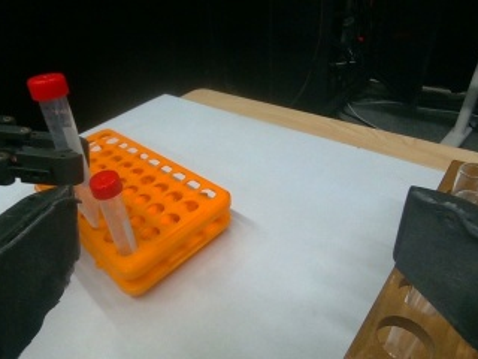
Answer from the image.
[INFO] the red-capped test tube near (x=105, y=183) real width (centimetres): 1.6
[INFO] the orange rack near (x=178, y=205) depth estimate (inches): 11.8
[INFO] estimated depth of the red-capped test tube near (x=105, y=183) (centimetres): 21.5
